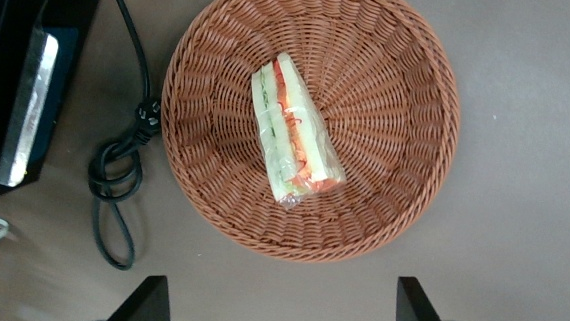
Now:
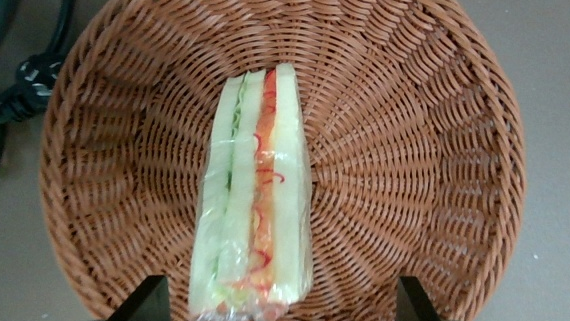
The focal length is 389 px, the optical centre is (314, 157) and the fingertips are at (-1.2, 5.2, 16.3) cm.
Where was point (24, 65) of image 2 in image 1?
[138, 110]
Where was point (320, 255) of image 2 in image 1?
[346, 162]
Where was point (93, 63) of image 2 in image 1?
[176, 95]
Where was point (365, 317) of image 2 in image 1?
[389, 191]
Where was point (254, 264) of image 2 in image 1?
[299, 167]
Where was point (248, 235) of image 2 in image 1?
[291, 154]
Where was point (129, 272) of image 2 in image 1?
[238, 208]
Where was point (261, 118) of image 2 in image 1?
[278, 91]
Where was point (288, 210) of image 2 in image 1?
[308, 135]
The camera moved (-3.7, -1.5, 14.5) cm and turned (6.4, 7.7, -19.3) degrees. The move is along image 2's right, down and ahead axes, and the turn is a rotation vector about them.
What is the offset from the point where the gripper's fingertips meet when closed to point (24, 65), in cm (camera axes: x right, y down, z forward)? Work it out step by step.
Match in image 1: (138, 110)
Lens distortion: small
Without the rotation = (138, 110) rotated by (-6.4, -7.7, 19.3) degrees = (95, 84)
Parallax in x = 95 - 24 = 71 px
Pixels from centre = 95 - 314 = -219 px
Depth = (focal length * move right - pixels from centre * move ahead) / parallax = (389 * (-3.7) - (-219) * 14.5) / 71 = (-1439.3 - (-3175.5)) / 71 = 1736.2 / 71 = 24.5 cm
Right of the camera = (x - centre x) * depth / focal length = (24 - 314) * 24.5 / 389 = -18.3 cm
Down from the camera = (y - centre y) * depth / focal length = (65 - 157) * 24.5 / 389 = -5.8 cm
Offset = (right, down, depth) - fingertips = (-18.3, -5.8, 24.5) - (-1.2, 5.2, 16.3) = (-17.1, -11.0, 8.2) cm
Between the fingers? no
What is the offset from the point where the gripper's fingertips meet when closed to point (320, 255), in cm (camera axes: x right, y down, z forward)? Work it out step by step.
Match in image 1: (346, 162)
Lens distortion: small
Without the rotation = (346, 162) rotated by (-6.4, -7.7, 19.3) degrees = (284, 207)
Parallax in y = 207 - 255 = -48 px
Pixels from centre = 207 - 157 = 50 px
Depth = (focal length * move down - pixels from centre * move ahead) / parallax = (389 * (-1.5) - 50 * 14.5) / (-48) = (-583.5 - 725) / (-48) = -1308.5 / (-48) = 27.3 cm
Right of the camera = (x - centre x) * depth / focal length = (320 - 314) * 27.3 / 389 = 0.4 cm
Down from the camera = (y - centre y) * depth / focal length = (255 - 157) * 27.3 / 389 = 6.9 cm
Offset = (right, down, depth) - fingertips = (0.4, 6.9, 27.3) - (-1.2, 5.2, 16.3) = (1.6, 1.7, 11.0) cm
Between the fingers? no
